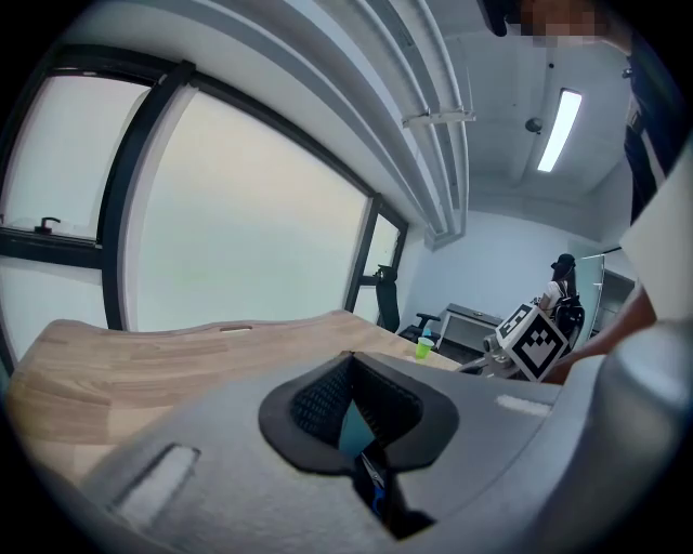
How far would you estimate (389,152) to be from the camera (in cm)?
107.6

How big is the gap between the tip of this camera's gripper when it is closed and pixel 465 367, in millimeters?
226

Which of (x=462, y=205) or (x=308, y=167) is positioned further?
(x=462, y=205)

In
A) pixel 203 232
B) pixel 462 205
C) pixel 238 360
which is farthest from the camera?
pixel 462 205

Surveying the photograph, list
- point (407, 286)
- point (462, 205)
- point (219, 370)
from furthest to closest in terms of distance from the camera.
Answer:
point (407, 286) → point (462, 205) → point (219, 370)

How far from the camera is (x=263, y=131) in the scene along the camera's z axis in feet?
2.238

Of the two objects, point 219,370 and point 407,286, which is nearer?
point 219,370

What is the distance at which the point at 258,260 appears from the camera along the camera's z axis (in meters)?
0.907

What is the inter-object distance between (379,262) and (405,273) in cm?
52.5

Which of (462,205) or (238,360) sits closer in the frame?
(238,360)

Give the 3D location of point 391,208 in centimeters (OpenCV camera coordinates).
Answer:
(49.7, -77.1, 179.2)

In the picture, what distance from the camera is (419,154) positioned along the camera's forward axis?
1.149 metres

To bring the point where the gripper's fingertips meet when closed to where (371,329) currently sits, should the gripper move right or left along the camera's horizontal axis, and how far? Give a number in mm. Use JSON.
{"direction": "right", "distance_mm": 121}

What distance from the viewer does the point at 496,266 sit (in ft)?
7.376

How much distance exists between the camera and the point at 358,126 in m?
0.766

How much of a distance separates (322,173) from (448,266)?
2.695 m

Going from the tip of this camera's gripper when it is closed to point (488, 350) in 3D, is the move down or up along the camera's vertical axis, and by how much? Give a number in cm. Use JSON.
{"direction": "down", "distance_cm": 6.3}

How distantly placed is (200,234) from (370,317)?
1961 millimetres

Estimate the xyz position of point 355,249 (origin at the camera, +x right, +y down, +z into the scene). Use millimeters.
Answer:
(69, -246, 1591)

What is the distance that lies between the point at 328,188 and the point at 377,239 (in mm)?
846

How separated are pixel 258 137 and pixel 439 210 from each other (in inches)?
86.68

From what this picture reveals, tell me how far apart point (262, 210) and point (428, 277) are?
2930mm

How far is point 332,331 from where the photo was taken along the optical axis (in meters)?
0.735

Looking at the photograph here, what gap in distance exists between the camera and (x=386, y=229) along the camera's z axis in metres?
1.905

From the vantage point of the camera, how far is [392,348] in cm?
69.6

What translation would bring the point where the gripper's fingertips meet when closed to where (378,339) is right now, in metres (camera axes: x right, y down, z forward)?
(0.139, 0.268, 0.656)

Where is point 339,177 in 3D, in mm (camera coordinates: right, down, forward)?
(-74, -779, 1204)
